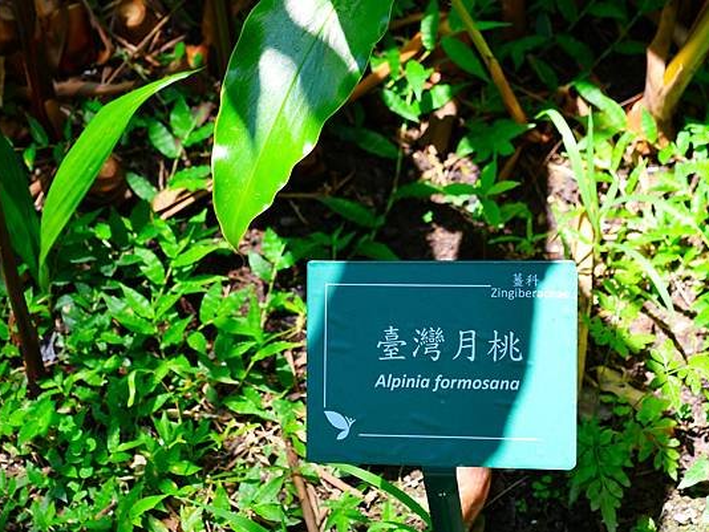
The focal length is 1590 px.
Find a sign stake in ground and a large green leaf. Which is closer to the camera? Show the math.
Sign stake in ground: pixel (441, 368), depth ≈ 120.0 cm
Large green leaf: pixel (90, 159), depth ≈ 132.0 cm
Comparison: 120.0 < 132.0
Closer: sign stake in ground
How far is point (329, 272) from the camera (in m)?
1.216
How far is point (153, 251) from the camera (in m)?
1.574
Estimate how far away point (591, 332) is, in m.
1.443
